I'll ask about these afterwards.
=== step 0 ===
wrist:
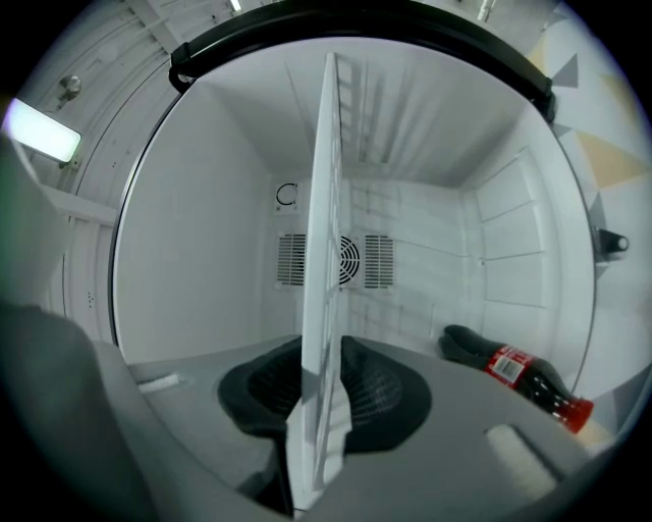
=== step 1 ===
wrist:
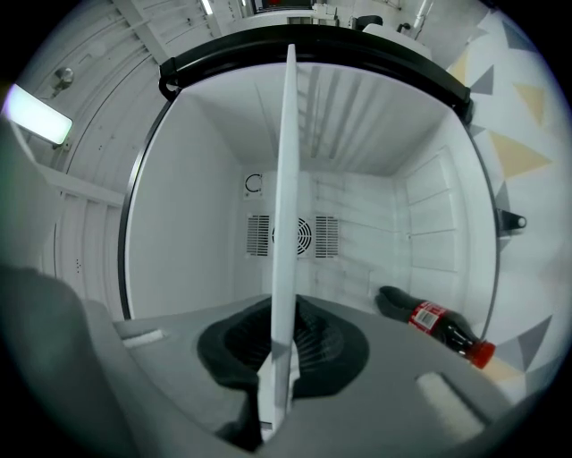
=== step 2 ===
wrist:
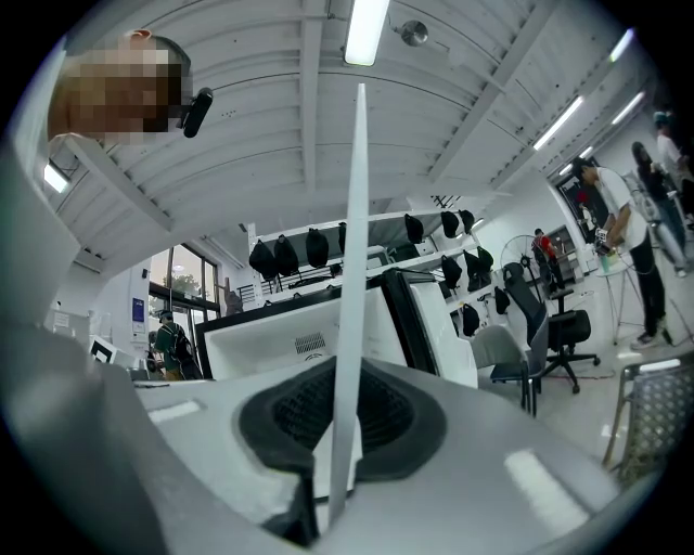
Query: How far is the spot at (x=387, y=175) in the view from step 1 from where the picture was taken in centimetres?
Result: I'd say 27.3 cm.
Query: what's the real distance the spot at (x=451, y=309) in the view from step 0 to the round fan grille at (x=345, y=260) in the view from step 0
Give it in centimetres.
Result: Estimated: 21.0 cm.
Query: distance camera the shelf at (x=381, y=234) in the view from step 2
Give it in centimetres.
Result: Close to 144.2 cm.
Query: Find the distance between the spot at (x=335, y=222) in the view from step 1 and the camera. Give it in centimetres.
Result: Around 27.7 cm.
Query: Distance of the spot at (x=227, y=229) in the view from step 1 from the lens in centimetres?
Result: 27.5 cm from the camera.
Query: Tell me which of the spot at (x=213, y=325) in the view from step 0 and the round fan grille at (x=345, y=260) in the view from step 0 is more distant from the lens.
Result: Looks like the round fan grille at (x=345, y=260) in the view from step 0.
